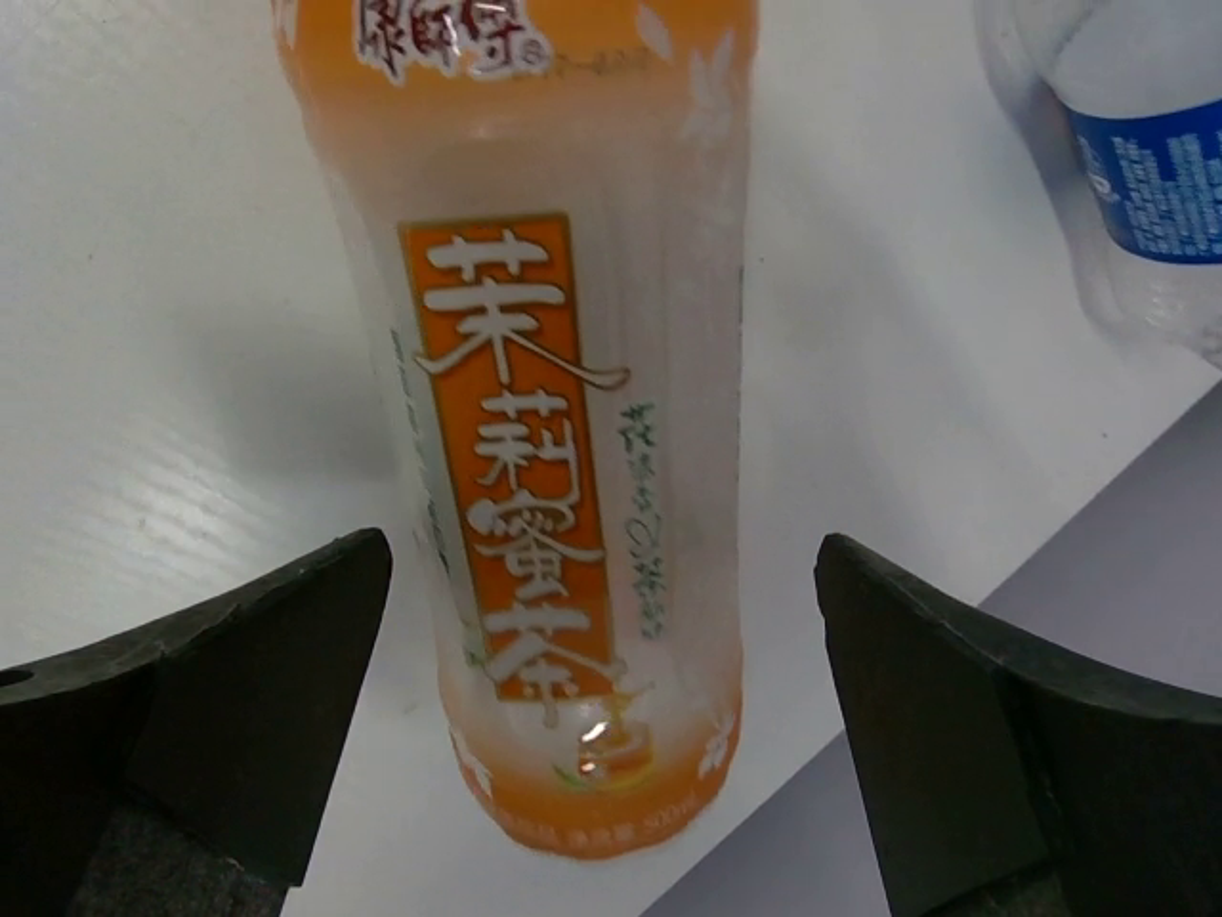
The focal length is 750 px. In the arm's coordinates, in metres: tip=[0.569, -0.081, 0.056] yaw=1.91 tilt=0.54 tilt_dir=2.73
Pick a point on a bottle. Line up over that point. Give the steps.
Bottle: at (554, 440)
Going straight down, the gripper lands at: (598, 549)
Error right in the image ≈ -0.014 m
Error up in the image ≈ 0.040 m
Image right, in the arm's axes = (cos(yaw), sin(yaw)) = (cos(1.91), sin(1.91)) = (-0.333, 0.943)
Image up, in the arm's axes = (-sin(yaw), cos(yaw)) = (-0.943, -0.333)
Move = error right × image right + error up × image up = -0.014 × (-0.333, 0.943) + 0.040 × (-0.943, -0.333) = (-0.033, -0.027) m
Goal = tip + move = (0.569, -0.081) + (-0.033, -0.027) = (0.536, -0.108) m
Length of the move = √((-0.033)² + (-0.027)²) = 0.043 m
Already lined up (within 0.02 m)? 0.043 ≥ 0.02, so no
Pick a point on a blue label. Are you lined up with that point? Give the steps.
Blue label: at (1146, 182)
Going straight down, the gripper lands at: (598, 549)
Error right in the image ≈ 0.116 m
Error up in the image ≈ 0.065 m
Image right, in the arm's axes = (cos(yaw), sin(yaw)) = (cos(1.91), sin(1.91)) = (-0.333, 0.943)
Image up, in the arm's axes = (-sin(yaw), cos(yaw)) = (-0.943, -0.333)
Move = error right × image right + error up × image up = 0.116 × (-0.333, 0.943) + 0.065 × (-0.943, -0.333) = (-0.100, 0.088) m
Goal = tip + move = (0.569, -0.081) + (-0.100, 0.088) = (0.469, 0.007) m
Length of the move = √((-0.100)² + 0.088²) = 0.133 m
Lined up (within 0.02 m)? 0.133 ≥ 0.02, so no
